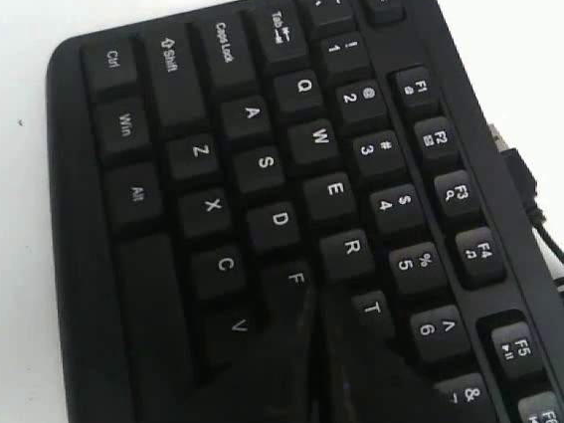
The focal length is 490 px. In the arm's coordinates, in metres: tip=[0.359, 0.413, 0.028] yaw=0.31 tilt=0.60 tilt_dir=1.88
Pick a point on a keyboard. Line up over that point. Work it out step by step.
Keyboard: at (248, 149)
Spot straight below the gripper: (315, 346)
Error right in the image ≈ -0.022 m
Error up in the image ≈ 0.059 m
Image right, in the arm's axes = (cos(yaw), sin(yaw)) = (cos(0.31), sin(0.31)) = (0.952, 0.305)
Image up, in the arm's axes = (-sin(yaw), cos(yaw)) = (-0.305, 0.952)
Move = error right × image right + error up × image up = -0.022 × (0.952, 0.305) + 0.059 × (-0.305, 0.952) = (-0.039, 0.049) m
Goal = tip + move = (0.359, 0.413) + (-0.039, 0.049) = (0.320, 0.462) m
Distance to move = √((-0.039)² + 0.049²) = 0.063 m
Lined up to begin with (within 0.02 m)? 0.063 ≥ 0.02, so no
